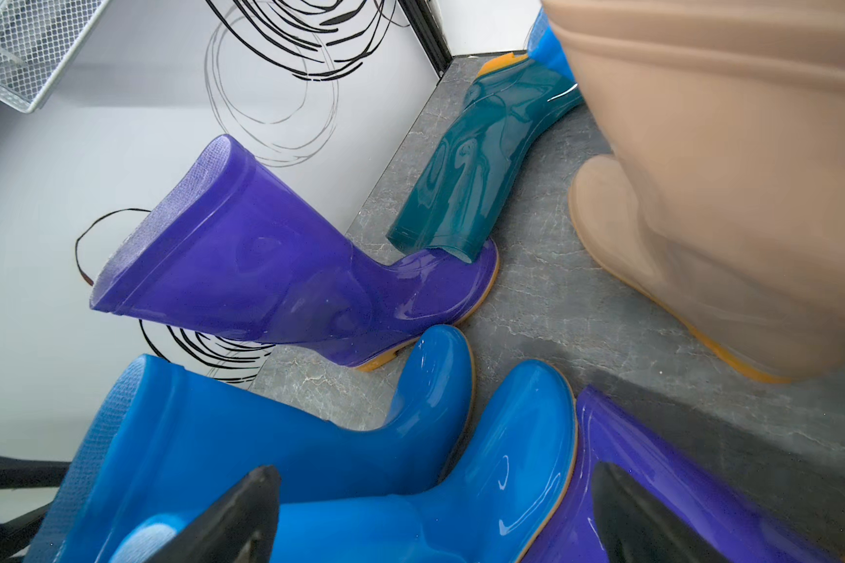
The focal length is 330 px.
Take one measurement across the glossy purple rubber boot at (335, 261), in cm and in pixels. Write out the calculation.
True span ≈ 30.2 cm
Edges: (145, 218), (485, 295)
Span in pixels = √((485 − 145)² + (295 − 218)²) = 349 px
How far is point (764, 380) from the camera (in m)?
0.239
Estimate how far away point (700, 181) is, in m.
0.128
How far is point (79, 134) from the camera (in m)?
0.378
